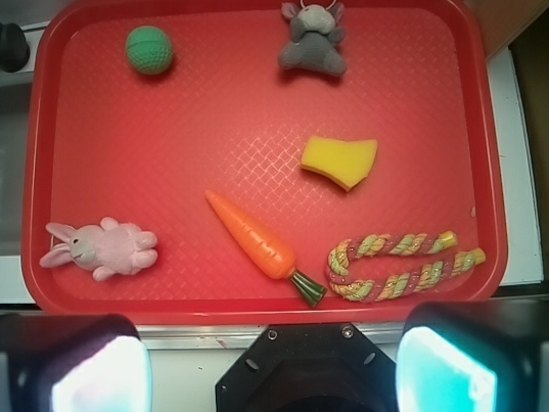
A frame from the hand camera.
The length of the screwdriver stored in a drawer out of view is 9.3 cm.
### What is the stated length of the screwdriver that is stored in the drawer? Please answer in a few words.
It is 9.3 cm.

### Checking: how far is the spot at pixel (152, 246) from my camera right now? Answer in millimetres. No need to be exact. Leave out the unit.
291

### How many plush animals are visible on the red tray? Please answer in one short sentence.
There are two plush animals on the tray.

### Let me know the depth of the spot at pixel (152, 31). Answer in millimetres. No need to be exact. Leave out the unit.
285

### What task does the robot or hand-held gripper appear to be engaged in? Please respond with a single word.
Picking

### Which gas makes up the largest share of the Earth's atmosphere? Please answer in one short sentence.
Nitrogen makes up the largest share of the Earth's atmosphere.

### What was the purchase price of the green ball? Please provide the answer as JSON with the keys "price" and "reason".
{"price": null, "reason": "The price cannot be determined from the photo."}

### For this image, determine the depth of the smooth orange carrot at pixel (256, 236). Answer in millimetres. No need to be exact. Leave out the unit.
274

